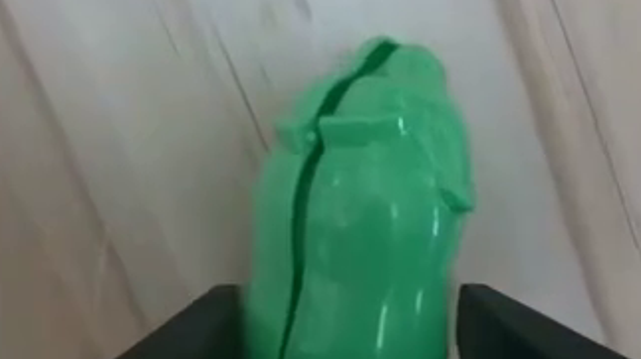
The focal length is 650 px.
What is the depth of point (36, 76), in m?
0.10
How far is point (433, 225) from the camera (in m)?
0.09
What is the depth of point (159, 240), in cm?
10.9
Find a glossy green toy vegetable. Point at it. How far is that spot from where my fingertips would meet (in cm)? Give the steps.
Where the fingertips would meet: pixel (351, 311), depth ≈ 10.9 cm
Glossy green toy vegetable: pixel (364, 195), depth ≈ 8.4 cm
Ahead = object depth - fingertip depth = 8.4 - 10.9 = -2.5 cm
Right of the fingertips ≈ -0.1 cm
Down from the fingertips ≈ -1.9 cm
Distance = √(ahead² + right² + down²) = √((-2.5)² + (-0.1)² + (-1.9)²) = 3.1 cm
